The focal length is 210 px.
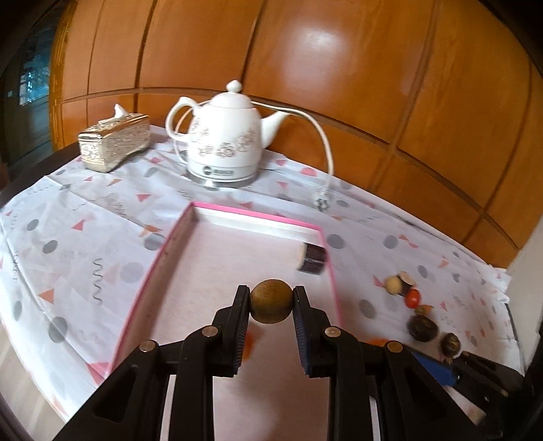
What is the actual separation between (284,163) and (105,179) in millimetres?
396

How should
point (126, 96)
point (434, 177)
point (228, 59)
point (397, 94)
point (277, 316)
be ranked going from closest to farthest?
point (277, 316) → point (397, 94) → point (228, 59) → point (434, 177) → point (126, 96)

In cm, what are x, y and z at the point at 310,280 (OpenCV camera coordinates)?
(4.9, 5.3, 24.5)

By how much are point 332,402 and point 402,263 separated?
364 millimetres

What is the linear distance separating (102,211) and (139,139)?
9.81 inches

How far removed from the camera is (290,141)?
0.45 meters

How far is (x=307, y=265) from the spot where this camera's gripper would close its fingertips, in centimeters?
11.4

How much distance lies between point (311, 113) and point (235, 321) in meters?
0.46

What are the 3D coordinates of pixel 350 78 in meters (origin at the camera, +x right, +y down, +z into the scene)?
(0.172, -0.338, 0.327)

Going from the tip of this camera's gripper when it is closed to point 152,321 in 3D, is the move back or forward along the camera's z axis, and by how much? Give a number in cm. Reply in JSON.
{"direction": "forward", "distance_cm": 3.0}

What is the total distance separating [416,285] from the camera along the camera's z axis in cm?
29.6

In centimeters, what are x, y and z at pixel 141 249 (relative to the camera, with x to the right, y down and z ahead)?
(-15.8, 1.6, 22.2)

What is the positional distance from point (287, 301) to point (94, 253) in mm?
247

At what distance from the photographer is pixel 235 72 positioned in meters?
0.38

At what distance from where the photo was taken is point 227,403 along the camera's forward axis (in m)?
0.12

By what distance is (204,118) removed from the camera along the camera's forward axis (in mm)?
300

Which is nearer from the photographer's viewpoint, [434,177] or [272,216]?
[272,216]

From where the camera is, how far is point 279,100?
40.2 centimetres

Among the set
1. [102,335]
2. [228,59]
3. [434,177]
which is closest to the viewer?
[102,335]

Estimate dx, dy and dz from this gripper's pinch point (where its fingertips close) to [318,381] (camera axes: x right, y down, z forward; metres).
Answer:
(0.045, 0.097, 0.022)

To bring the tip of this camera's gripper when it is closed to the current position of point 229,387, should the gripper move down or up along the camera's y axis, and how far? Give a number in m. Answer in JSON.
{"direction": "down", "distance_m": 0.089}

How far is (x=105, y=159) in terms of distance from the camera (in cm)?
31.8

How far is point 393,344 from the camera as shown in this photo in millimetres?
65

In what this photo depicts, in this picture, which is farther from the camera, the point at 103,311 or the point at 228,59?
the point at 228,59

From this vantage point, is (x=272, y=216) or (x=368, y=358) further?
(x=272, y=216)

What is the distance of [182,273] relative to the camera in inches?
8.32

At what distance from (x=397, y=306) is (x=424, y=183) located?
0.35 meters
